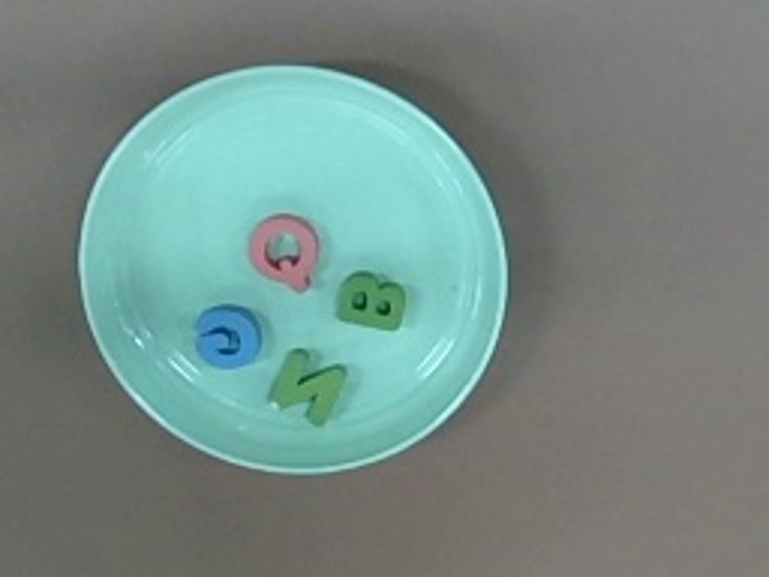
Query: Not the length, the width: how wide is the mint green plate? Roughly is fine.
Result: about 20 cm
